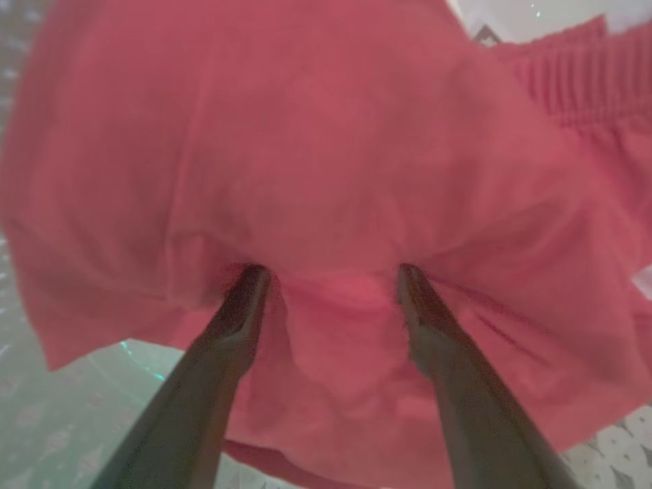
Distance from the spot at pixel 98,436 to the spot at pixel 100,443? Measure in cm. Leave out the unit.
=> 0.3
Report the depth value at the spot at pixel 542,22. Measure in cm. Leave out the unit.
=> 9.5
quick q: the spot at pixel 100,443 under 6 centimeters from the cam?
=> no
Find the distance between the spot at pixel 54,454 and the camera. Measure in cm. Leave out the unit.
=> 11.1
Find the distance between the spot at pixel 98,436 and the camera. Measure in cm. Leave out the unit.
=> 12.5
